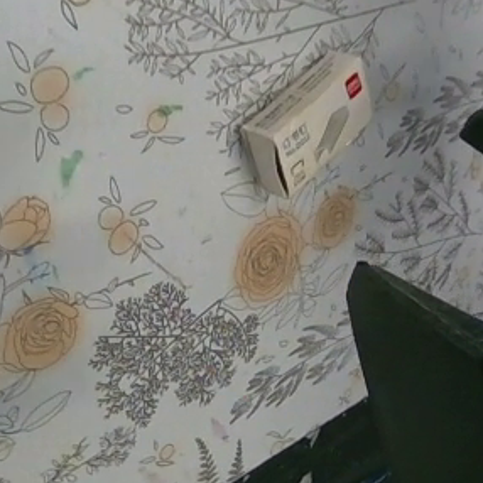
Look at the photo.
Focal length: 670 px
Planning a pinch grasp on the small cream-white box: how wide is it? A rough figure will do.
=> approx. 32 mm
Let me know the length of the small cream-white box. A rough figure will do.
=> approx. 59 mm
